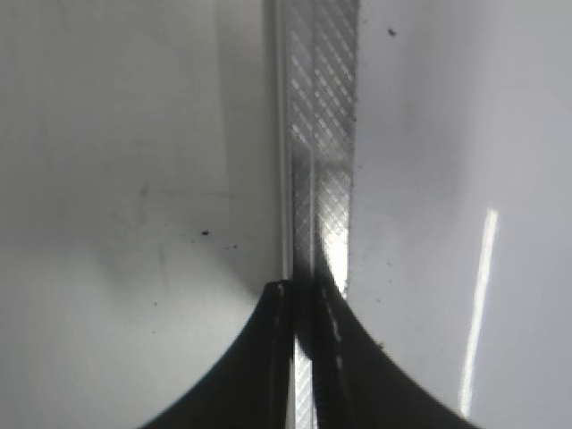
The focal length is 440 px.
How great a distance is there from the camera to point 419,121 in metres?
0.11

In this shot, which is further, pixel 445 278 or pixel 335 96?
pixel 445 278

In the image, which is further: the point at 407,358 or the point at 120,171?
the point at 407,358

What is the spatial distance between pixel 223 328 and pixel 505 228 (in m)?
0.09

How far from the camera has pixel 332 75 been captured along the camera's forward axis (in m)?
0.10

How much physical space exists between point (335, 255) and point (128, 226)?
55 millimetres

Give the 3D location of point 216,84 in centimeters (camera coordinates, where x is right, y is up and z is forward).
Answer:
(-1.6, 2.7, 10.3)

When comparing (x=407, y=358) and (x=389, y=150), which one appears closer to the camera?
(x=389, y=150)

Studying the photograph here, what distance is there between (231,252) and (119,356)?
4.3cm

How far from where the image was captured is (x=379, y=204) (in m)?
0.12

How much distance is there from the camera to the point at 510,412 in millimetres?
163

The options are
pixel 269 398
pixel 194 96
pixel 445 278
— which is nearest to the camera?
pixel 269 398

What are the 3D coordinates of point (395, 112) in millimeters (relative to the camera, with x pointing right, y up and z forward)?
(28, 22, 112)

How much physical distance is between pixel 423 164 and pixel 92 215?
86mm

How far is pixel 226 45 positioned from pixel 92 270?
0.216ft

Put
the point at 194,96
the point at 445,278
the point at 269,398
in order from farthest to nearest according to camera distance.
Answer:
1. the point at 445,278
2. the point at 194,96
3. the point at 269,398

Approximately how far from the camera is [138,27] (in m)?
0.10

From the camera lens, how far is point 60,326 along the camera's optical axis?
0.385ft

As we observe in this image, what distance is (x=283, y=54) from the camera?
4.03 inches

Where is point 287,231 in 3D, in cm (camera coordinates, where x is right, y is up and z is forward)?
(0.0, -0.8, 11.8)

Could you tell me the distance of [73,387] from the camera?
0.407ft

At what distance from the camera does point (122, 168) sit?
10.6 centimetres

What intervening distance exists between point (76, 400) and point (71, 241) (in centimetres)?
4.9
